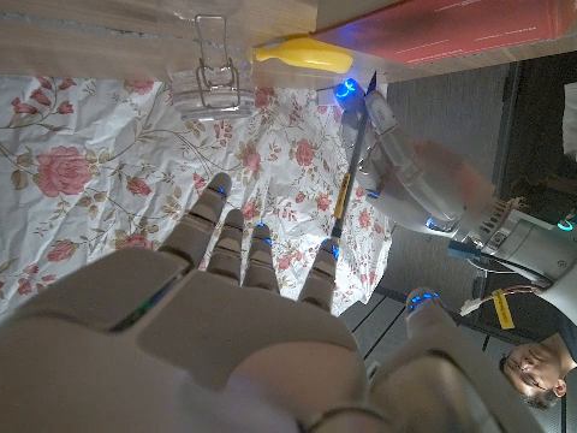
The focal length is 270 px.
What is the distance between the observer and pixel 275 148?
2.497ft

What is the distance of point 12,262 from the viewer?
0.44 meters

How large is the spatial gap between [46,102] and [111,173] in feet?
0.43

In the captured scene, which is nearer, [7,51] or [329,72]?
[7,51]

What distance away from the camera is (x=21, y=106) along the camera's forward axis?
429 millimetres

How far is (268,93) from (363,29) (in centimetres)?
56.3

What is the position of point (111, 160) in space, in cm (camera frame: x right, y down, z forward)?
(-33.8, -9.8, 52.3)

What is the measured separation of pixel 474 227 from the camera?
0.26 metres

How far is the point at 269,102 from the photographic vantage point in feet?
2.45

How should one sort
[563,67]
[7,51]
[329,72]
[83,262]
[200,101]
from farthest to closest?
1. [563,67]
2. [329,72]
3. [83,262]
4. [7,51]
5. [200,101]

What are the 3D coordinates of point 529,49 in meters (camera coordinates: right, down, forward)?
(0.466, -0.296, 0.520)

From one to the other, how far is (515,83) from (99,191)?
1.52 metres

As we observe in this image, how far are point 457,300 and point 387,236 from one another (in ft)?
4.10

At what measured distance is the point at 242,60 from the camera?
0.778ft

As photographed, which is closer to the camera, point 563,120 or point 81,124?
point 81,124

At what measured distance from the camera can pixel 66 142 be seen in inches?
18.59

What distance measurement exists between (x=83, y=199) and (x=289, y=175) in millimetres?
489

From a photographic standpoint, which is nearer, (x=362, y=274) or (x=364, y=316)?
(x=362, y=274)

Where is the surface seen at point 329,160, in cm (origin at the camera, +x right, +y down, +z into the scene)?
(15.0, -18.4, 96.4)

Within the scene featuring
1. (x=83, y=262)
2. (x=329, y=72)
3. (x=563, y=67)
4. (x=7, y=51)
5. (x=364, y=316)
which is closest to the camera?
(x=7, y=51)

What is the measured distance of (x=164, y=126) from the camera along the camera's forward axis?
22.57 inches

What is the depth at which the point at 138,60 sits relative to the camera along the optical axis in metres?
0.40

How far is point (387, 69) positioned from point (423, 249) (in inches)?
69.47
